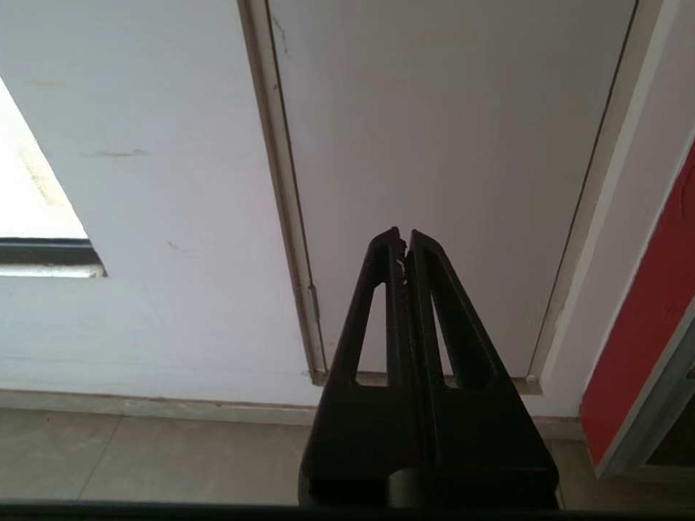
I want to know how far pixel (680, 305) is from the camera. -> 27.8 inches
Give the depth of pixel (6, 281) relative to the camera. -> 41.9 inches
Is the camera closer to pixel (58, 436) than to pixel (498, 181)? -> No
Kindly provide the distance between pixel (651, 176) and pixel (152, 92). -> 31.0 inches
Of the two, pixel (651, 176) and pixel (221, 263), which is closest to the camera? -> Pixel (651, 176)
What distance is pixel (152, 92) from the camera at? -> 29.1 inches
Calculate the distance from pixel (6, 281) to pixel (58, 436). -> 20.2 inches
